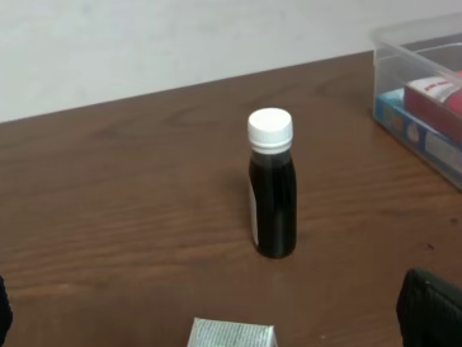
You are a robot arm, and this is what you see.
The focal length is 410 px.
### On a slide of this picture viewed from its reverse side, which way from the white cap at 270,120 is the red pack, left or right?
Left.

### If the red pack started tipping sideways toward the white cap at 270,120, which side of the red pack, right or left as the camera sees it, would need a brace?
Left.

